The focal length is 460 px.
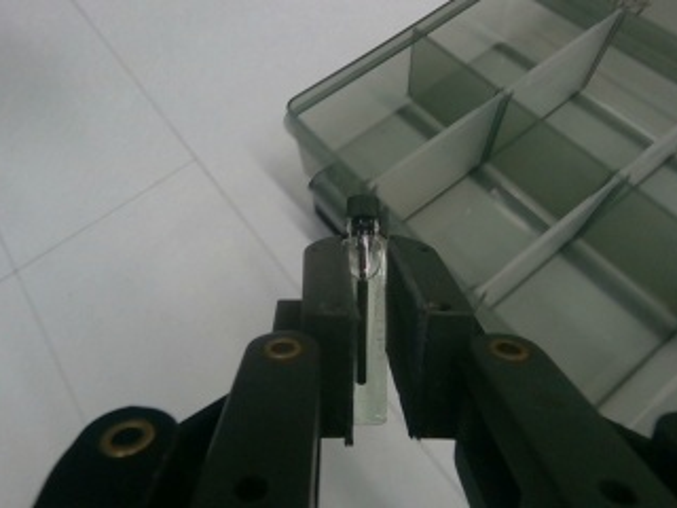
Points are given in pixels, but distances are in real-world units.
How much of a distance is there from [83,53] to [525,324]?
26.5 cm

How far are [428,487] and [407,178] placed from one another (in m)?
0.103

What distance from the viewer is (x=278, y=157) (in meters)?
0.212

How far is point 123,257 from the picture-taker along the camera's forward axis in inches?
7.62

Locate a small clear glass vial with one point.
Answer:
(367, 318)

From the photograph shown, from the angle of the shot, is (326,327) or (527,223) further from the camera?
(527,223)

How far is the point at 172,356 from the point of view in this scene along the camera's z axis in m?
0.173

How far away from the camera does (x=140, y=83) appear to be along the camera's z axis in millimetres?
238

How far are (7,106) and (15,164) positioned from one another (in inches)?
1.66

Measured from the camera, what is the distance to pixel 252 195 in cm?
20.3

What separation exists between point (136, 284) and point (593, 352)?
6.94 inches

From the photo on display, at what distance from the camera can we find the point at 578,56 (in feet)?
0.603

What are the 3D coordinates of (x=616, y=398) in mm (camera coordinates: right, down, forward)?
(87, 46, 147)

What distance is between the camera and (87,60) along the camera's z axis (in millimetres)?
249

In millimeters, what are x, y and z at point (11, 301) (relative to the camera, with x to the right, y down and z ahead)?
(-138, 20, 187)

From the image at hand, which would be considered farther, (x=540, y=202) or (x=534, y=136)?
(x=540, y=202)

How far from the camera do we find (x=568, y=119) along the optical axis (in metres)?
0.209

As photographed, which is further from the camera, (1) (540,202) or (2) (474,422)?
(1) (540,202)
